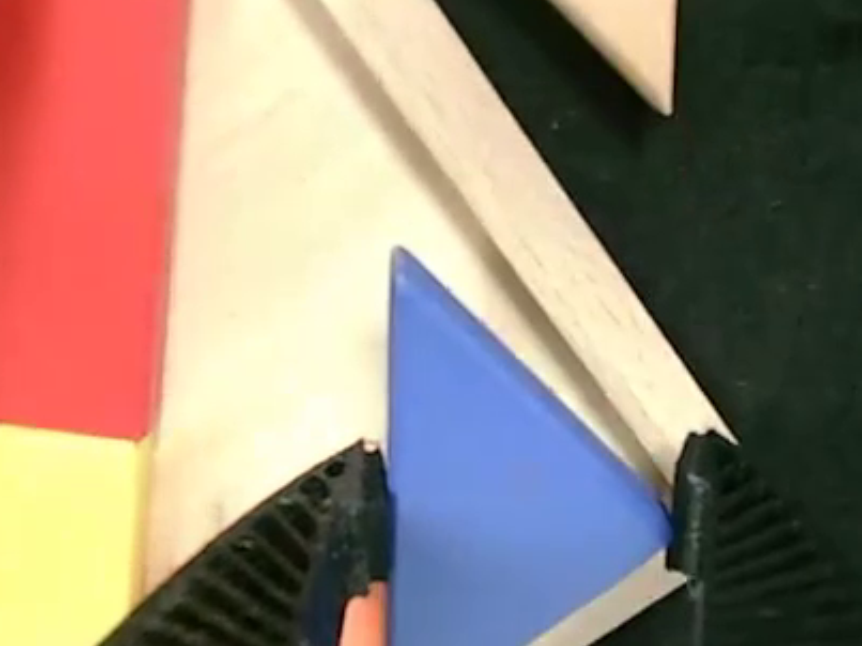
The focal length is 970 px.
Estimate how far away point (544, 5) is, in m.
0.121
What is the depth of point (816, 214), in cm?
13.1
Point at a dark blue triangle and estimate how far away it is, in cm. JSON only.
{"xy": [475, 540], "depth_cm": 12.3}
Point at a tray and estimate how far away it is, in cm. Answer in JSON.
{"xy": [503, 170], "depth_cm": 12.4}
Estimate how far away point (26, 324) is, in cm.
12.3
